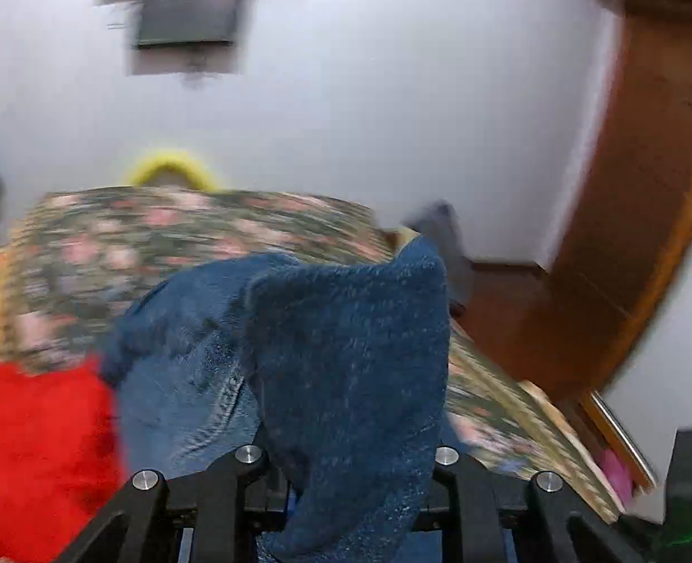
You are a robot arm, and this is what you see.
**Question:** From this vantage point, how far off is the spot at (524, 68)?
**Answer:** Approx. 1.260 m.

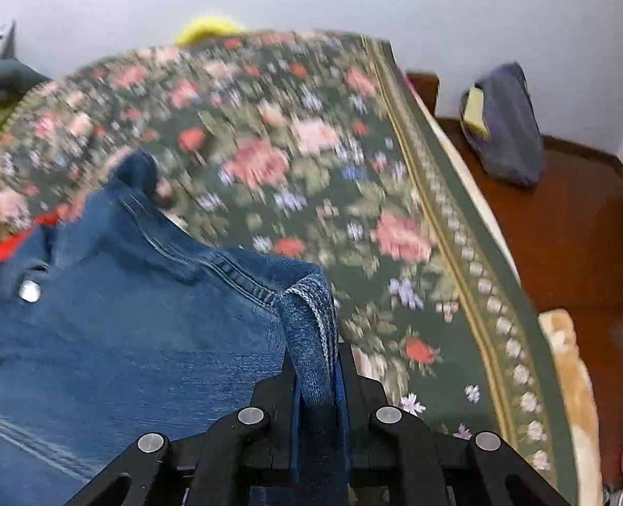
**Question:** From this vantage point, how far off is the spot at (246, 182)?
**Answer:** Approx. 0.300 m.

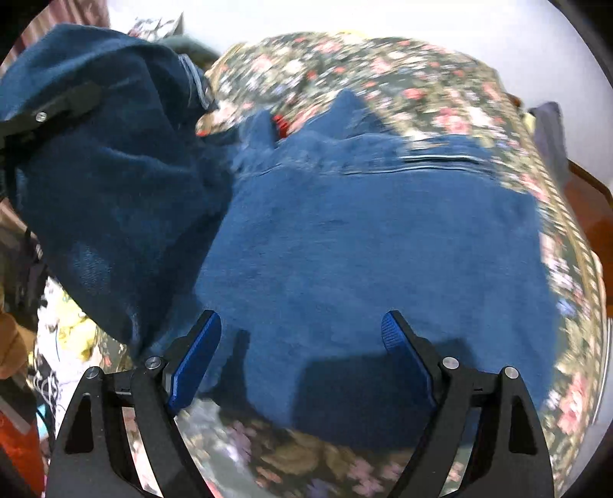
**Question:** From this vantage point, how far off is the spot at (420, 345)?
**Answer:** Approx. 0.078 m.

